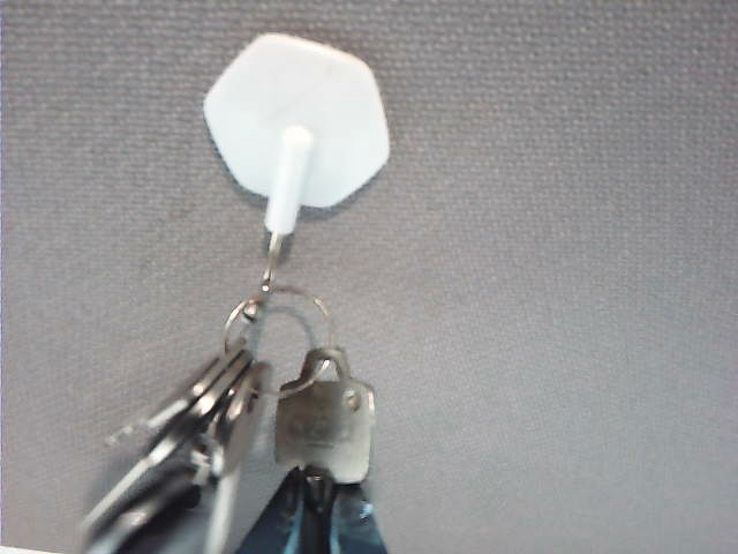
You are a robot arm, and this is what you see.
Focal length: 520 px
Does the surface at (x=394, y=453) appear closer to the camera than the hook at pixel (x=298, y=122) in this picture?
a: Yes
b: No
b
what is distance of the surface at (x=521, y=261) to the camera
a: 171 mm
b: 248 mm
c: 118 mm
c
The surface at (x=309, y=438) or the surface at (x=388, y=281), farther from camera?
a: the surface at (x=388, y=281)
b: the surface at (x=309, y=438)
a
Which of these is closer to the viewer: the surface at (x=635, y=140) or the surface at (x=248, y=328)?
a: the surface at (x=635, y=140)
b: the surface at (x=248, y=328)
a
